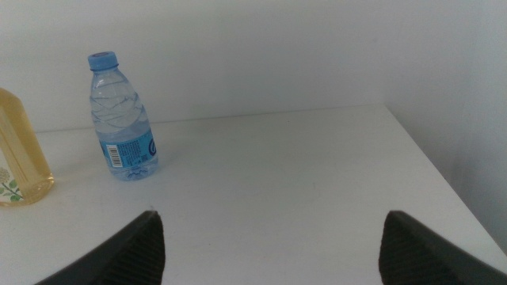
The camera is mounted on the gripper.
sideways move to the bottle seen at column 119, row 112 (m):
left 0.171
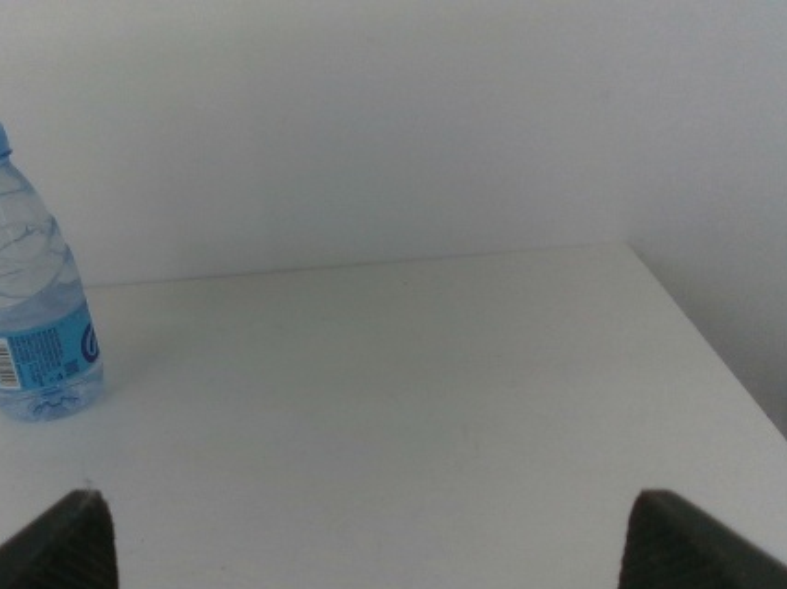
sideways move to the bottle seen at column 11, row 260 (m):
left 0.171
